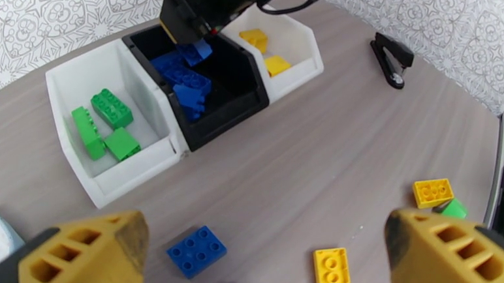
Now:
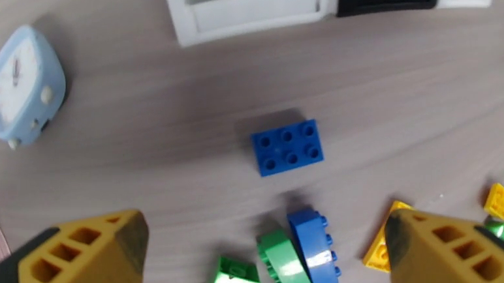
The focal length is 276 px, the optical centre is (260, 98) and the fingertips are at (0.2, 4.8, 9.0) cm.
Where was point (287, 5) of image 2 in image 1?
[153, 158]
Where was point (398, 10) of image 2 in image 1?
[237, 123]
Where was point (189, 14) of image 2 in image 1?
[94, 184]
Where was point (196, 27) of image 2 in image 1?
[102, 192]
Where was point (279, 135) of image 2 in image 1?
[184, 244]
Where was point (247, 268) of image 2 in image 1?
out of view
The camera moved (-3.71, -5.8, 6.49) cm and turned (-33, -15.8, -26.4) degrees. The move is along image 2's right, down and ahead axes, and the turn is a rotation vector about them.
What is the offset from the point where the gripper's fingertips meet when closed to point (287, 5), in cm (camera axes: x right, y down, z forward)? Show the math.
In image 1: (153, 158)
Lens distortion: too large to triangulate
Estimated depth ≈ 18.7 cm
Right of the camera ≈ 1.9 cm
Down from the camera ≈ -6.6 cm
From the fingertips = (right, down, depth) − fingertips = (1.9, -6.6, 18.7) − (0.2, 4.8, 9.0) = (1.7, -11.4, 9.7) cm
Would closing now pinch that exact spot? no
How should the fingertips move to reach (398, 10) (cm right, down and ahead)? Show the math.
In image 1: (237, 123)
Lens distortion: too large to triangulate
Estimated depth ≈ 21.0 cm
Right of the camera ≈ 12.2 cm
Down from the camera ≈ -7.8 cm
From the fingertips = (right, down, depth) − fingertips = (12.2, -7.8, 21.0) − (0.2, 4.8, 9.0) = (12.0, -12.6, 12.0) cm
Would closing now pinch that exact spot? no
